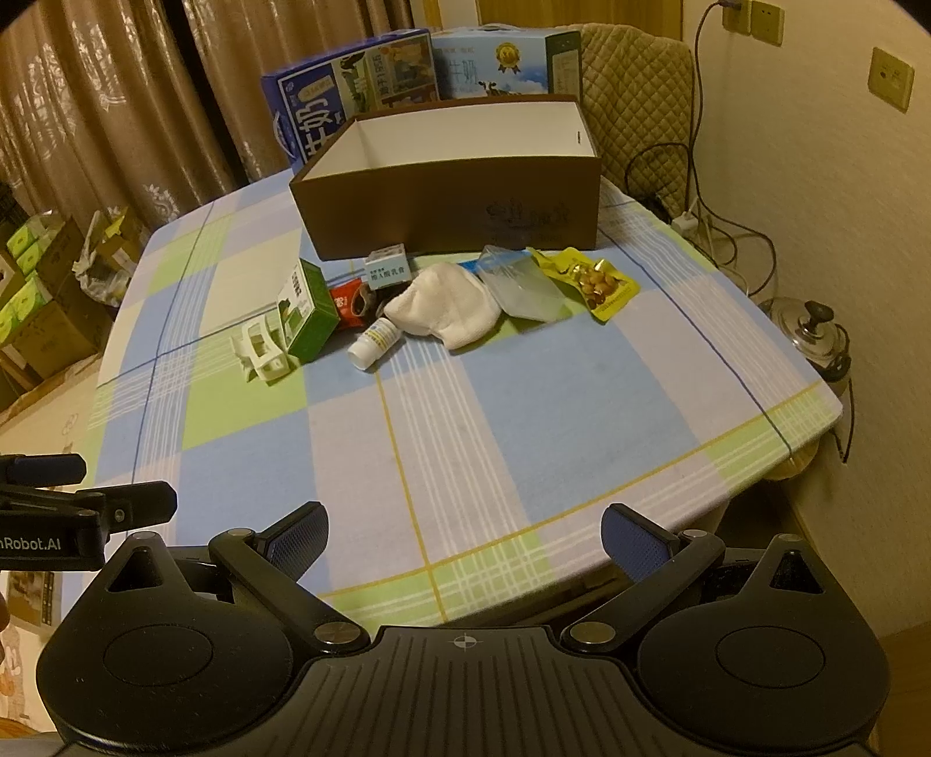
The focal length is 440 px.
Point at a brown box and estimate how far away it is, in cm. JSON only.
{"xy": [457, 174], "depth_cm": 40.1}
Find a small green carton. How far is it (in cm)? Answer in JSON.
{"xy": [308, 311], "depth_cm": 38.2}
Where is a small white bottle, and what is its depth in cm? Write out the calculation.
Position in the image: (376, 340)
Edges: (352, 364), (392, 324)
Apparent span = sqrt((392 - 352)^2 + (364 - 324)^2) = 57 px
Physical span: about 5.2 cm
Depth = focal length * physical span / apparent span = 440 * 5.2 / 57 = 40.1 cm
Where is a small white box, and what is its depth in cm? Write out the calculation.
Position in the image: (386, 266)
Edges: (365, 272), (408, 261)
Apparent span = sqrt((408 - 365)^2 + (272 - 261)^2) = 44 px
Physical span: about 4.0 cm
Depth = focal length * physical span / apparent span = 440 * 4.0 / 44 = 40.0 cm
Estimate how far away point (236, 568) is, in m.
0.072
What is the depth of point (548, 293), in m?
0.400
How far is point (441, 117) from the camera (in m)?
0.554
